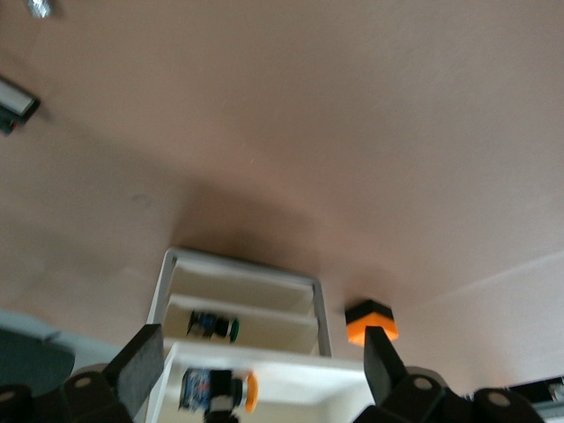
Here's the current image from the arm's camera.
<question>The spot at pixel [470, 116] and the spot at pixel [242, 321]: which of them is farther from the lens?</question>
<answer>The spot at pixel [242, 321]</answer>
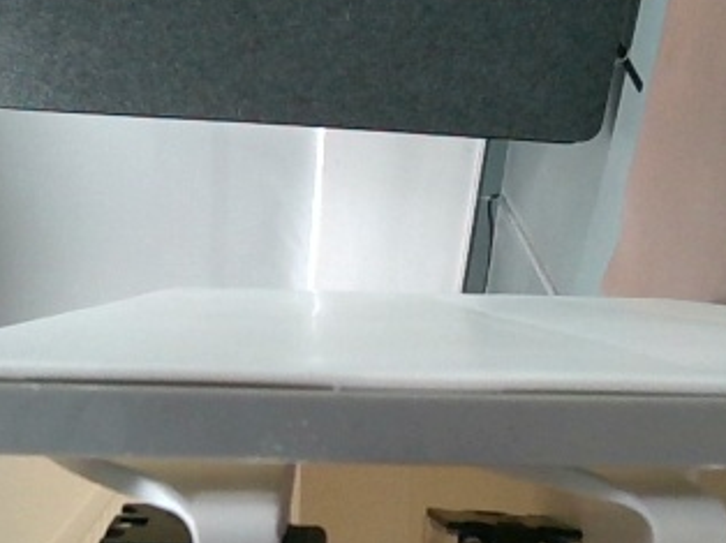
<question>The spot at pixel [581, 433] and the spot at pixel [63, 70]: which of them is farther from the lens?</question>
<answer>The spot at pixel [63, 70]</answer>
